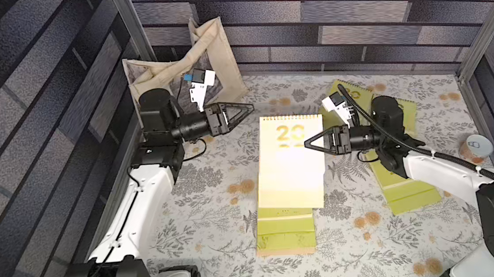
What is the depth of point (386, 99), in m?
0.705
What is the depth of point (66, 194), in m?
0.784
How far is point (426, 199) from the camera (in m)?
0.916
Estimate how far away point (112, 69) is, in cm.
98.9
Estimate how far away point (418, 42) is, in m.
1.176
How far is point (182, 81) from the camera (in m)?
0.685
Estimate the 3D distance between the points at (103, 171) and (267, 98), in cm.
55.5
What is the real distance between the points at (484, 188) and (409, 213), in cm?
43.6
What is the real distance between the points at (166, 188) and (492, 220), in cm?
52.0
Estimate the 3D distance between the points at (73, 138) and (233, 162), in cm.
42.1
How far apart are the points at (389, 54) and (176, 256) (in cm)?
96.8
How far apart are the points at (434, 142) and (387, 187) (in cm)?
24.3
